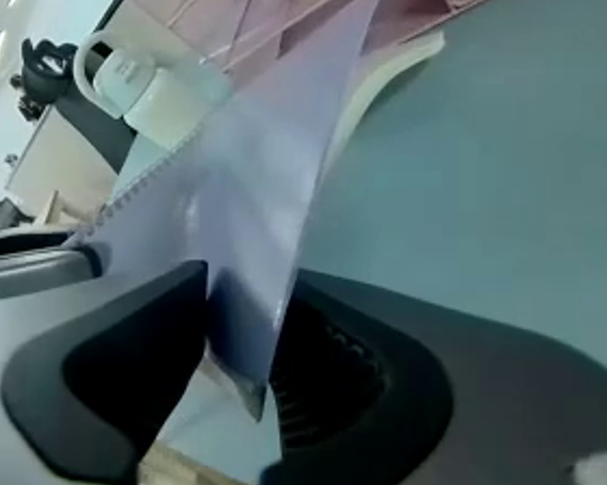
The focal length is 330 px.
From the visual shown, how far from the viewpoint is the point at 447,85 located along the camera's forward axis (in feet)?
0.74

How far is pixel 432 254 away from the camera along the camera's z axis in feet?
0.68

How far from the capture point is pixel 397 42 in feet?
0.86

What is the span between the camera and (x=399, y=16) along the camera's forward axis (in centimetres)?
26.6

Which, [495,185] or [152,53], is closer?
[495,185]

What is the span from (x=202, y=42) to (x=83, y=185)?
1538mm

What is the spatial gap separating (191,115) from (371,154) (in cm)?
21.9

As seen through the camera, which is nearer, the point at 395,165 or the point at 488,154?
the point at 488,154

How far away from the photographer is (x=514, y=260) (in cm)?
17.5

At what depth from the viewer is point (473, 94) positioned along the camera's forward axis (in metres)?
0.21

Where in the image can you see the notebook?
[267, 137]

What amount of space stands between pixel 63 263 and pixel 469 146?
0.808 ft

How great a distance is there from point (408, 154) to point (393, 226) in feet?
0.18

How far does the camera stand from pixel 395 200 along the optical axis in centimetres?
23.1

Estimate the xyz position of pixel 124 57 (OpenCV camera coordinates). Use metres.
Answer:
(-0.193, -0.189, 0.275)

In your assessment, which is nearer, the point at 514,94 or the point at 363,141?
the point at 514,94

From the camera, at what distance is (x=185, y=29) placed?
0.857 ft

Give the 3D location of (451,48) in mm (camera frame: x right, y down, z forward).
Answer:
(128, -144, 227)
